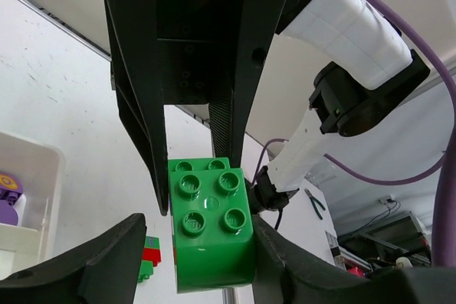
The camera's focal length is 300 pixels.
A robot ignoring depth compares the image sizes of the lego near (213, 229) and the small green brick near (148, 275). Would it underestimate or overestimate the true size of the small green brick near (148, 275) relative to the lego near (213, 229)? underestimate
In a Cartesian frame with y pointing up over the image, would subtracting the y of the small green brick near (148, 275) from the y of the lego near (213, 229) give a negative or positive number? positive
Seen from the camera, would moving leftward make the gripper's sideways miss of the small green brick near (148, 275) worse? no
